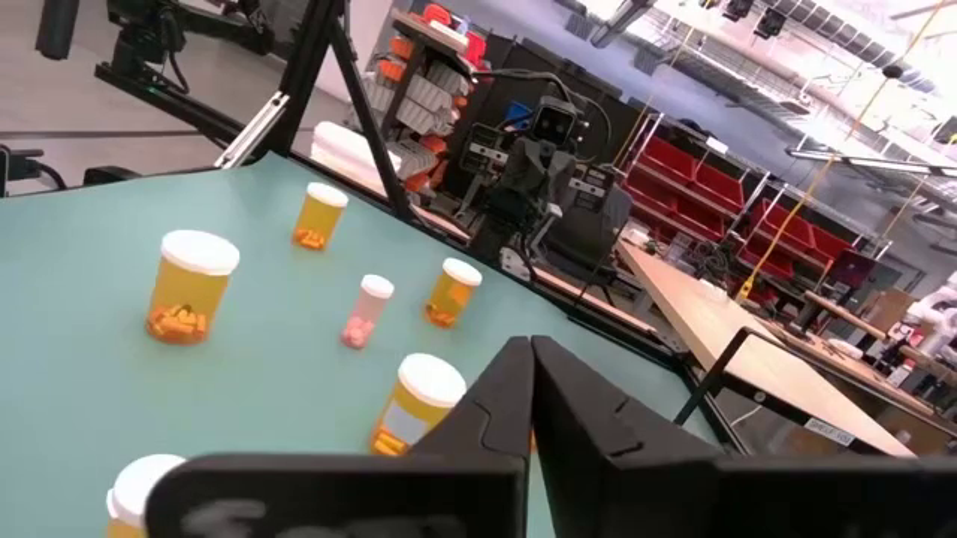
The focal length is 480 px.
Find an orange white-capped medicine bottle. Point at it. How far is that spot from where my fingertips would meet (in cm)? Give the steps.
Where the fingertips would meet: at (527, 353), depth ≈ 10.9 cm
Orange white-capped medicine bottle: at (201, 256), depth ≈ 30.4 cm
Forward = object depth - fingertip depth = 30.4 - 10.9 = 19.5 cm
Right of the fingertips ≈ -18.8 cm
Down from the fingertips ≈ -2.8 cm
Distance = √(forward² + right² + down²) = √(19.5² + (-18.8)² + (-2.8)²) = 27.2 cm
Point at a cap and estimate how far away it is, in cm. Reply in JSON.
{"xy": [121, 507], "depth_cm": 16.9}
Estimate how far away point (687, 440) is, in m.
0.061
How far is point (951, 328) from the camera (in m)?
2.656
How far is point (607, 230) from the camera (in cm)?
313.1
